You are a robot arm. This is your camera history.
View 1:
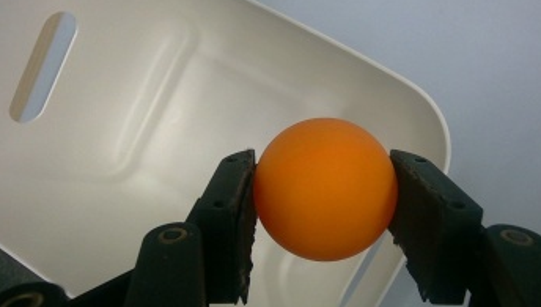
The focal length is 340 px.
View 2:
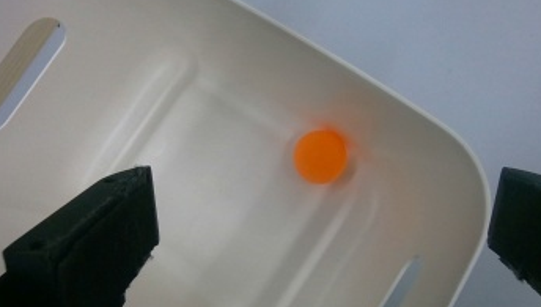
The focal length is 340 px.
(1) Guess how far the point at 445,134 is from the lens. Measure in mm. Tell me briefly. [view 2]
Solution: 128 mm from the camera.
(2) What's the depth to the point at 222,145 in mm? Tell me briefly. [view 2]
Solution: Looks like 296 mm.
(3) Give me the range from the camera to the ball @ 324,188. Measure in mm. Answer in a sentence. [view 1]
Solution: The ball @ 324,188 sits about 76 mm away.
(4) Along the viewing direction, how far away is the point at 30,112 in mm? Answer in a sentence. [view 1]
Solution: I'd say 268 mm.
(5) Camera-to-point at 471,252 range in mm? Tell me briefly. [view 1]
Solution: Somewhere near 62 mm.
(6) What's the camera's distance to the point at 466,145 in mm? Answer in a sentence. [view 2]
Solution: The depth is 124 mm.
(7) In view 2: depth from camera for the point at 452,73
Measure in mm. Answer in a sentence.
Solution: The depth is 276 mm.
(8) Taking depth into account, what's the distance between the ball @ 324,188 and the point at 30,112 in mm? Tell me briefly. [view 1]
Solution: 275 mm
